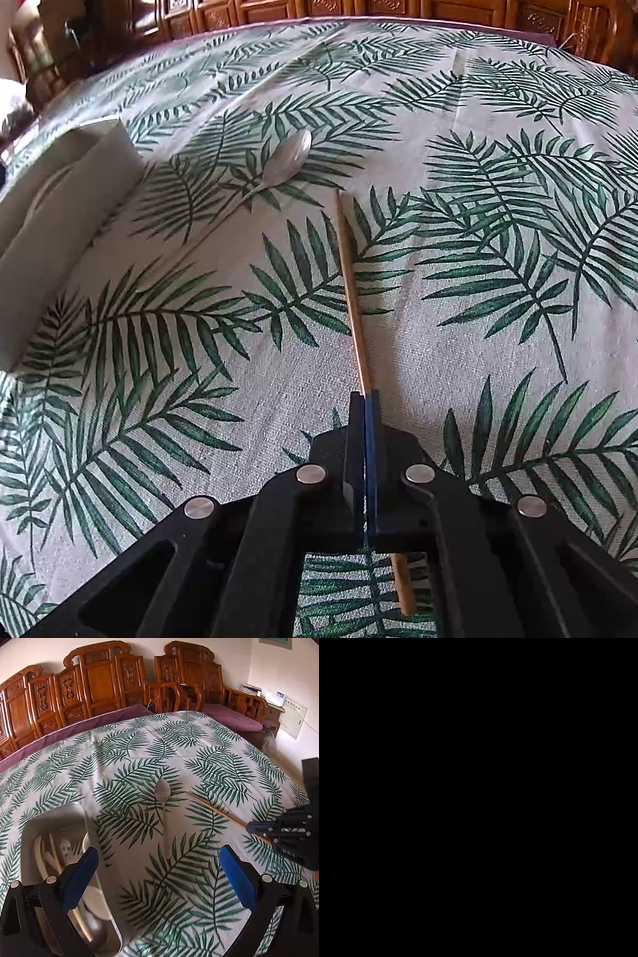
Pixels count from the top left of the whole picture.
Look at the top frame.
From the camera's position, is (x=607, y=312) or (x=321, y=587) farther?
(x=607, y=312)

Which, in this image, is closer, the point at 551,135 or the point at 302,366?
the point at 302,366

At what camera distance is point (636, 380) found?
0.11 m

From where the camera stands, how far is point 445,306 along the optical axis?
0.491 ft

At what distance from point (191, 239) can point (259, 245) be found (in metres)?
0.05

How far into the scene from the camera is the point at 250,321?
0.16 metres

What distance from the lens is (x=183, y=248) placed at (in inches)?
7.75

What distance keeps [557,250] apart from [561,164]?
0.09 meters

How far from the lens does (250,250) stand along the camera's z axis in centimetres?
18.5

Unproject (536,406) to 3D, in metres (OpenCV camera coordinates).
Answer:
(0.086, 0.036, 0.119)

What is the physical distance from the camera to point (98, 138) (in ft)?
0.81

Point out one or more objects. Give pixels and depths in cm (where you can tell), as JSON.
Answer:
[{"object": "tray", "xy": [50, 228]}, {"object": "wooden chopstick", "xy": [352, 285], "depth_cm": 16.1}]

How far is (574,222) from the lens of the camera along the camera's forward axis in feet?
0.53

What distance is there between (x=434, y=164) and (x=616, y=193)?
0.13 meters

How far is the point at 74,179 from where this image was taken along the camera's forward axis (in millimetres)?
191

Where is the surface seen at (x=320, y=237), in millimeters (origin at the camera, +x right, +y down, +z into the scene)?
(0, -43, 182)

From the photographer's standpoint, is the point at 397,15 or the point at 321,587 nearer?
the point at 321,587

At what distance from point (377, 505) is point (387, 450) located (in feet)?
0.06
